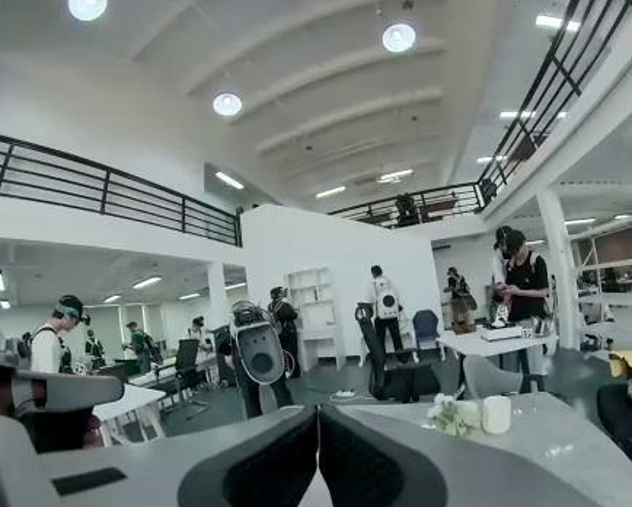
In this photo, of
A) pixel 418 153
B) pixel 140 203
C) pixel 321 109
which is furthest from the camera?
pixel 418 153

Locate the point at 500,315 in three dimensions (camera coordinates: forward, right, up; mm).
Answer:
(1537, 1629, -473)

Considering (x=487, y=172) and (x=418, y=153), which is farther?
(x=418, y=153)

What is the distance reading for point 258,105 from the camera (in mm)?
5045

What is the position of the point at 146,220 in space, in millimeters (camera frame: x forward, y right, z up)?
(3381, -2963, 692)

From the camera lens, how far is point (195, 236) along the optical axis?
396.2 centimetres

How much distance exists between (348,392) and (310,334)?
4.871 ft

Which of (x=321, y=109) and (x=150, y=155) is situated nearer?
(x=150, y=155)

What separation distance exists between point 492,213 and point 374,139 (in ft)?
13.633

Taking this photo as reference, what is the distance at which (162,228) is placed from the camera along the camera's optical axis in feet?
11.033

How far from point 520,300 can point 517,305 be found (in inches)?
1.83

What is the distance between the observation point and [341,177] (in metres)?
8.338

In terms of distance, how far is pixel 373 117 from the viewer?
5.903 metres

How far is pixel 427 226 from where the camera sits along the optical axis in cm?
516.4

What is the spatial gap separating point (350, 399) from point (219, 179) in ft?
21.219

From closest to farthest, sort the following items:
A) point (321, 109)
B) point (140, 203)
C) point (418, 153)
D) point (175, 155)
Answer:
point (140, 203) < point (175, 155) < point (321, 109) < point (418, 153)

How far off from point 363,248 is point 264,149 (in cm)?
466.7

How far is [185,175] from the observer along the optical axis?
436.7 cm

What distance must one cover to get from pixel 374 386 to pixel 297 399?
1.364 m

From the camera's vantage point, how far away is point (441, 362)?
2.811m

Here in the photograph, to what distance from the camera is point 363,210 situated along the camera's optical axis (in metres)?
6.551

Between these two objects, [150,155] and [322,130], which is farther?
[322,130]

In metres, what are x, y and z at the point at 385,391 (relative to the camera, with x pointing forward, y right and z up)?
(1.427, 0.543, -1.043)
